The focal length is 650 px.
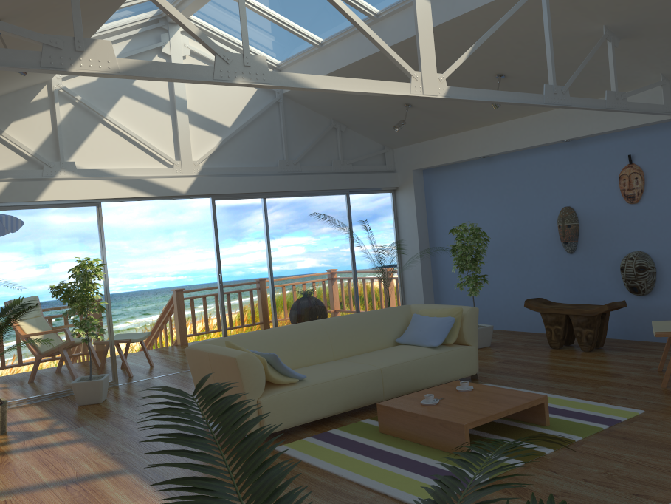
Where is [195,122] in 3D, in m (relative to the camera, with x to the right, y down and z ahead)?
(-1.64, -1.52, 7.66)

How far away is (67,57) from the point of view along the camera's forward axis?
9.74 ft

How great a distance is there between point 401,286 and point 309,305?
165 cm

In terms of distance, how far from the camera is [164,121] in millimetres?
7429

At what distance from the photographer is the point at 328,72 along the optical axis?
24.7 feet

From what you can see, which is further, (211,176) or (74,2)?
(211,176)

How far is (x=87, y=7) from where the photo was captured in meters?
4.55

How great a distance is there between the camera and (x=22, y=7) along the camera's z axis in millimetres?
3917

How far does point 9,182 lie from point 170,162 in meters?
1.73

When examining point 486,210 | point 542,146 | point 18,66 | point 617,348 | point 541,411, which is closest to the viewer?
point 18,66

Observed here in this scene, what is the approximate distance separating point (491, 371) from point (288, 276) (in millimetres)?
3114

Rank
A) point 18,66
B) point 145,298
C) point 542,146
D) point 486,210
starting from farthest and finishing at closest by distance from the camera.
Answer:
point 145,298 → point 486,210 → point 542,146 → point 18,66

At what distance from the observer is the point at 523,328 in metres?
8.09

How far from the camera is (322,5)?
6749 mm

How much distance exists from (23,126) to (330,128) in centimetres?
380

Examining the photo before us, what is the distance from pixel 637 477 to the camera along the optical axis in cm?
340

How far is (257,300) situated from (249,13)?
10.9ft

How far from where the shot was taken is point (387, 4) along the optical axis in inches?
255

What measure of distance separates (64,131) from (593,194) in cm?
569

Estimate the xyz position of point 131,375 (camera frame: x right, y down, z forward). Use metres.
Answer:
(-2.32, 1.41, 7.43)

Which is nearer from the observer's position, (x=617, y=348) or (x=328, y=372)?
(x=328, y=372)

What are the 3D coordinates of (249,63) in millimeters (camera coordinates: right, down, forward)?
(-463, -1017, 3528)

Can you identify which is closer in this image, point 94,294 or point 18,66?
point 18,66
